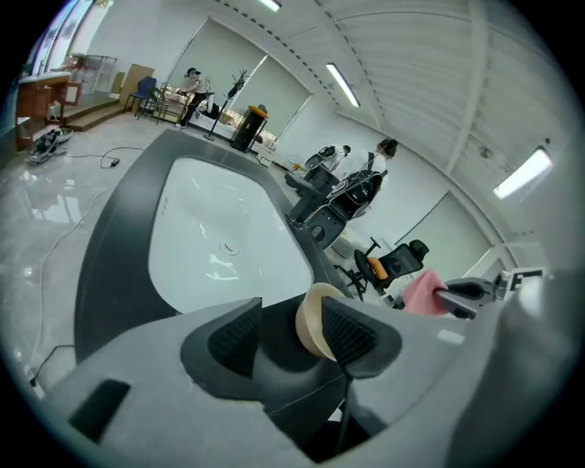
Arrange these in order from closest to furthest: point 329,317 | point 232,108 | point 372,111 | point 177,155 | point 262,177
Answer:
1. point 329,317
2. point 177,155
3. point 262,177
4. point 372,111
5. point 232,108

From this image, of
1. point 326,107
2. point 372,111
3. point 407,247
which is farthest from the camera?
point 326,107

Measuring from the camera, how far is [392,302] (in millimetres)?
2266

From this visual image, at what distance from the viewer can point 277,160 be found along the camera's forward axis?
4.21 m

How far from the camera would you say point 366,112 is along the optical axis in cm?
271.2

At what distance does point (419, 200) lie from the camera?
2.24 metres

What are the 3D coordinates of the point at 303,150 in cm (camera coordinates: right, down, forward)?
(38.6, -262.2, 419.9)

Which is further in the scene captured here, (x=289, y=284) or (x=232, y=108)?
(x=232, y=108)

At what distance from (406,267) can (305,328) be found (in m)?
1.96

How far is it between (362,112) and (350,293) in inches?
182.41

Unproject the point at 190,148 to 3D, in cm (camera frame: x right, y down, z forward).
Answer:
(-32.5, -26.1, 34.8)

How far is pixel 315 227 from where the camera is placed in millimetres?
1256

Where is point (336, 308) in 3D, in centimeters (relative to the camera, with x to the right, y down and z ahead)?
(2.7, 4.8, 7.4)

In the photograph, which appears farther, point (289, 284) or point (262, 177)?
point (262, 177)

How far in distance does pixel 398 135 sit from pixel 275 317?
412.0 centimetres

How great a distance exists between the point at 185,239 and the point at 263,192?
283 millimetres

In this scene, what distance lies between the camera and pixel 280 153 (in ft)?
13.34

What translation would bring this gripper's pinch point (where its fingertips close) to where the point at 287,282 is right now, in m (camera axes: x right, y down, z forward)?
(-0.017, 0.067, 0.186)

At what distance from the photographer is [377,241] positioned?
7.662 feet

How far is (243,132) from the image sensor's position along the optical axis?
9.636ft

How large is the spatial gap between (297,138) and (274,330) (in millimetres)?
4791

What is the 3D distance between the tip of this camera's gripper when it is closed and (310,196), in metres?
0.30

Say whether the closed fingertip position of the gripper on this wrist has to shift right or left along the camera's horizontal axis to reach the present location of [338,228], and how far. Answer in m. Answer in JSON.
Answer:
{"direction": "right", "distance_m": 0.417}

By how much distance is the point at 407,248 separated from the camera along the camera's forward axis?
1.56 m

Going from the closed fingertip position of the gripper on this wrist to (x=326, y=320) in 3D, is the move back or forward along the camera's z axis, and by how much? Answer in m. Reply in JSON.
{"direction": "back", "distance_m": 0.028}

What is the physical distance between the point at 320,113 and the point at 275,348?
5.12 metres
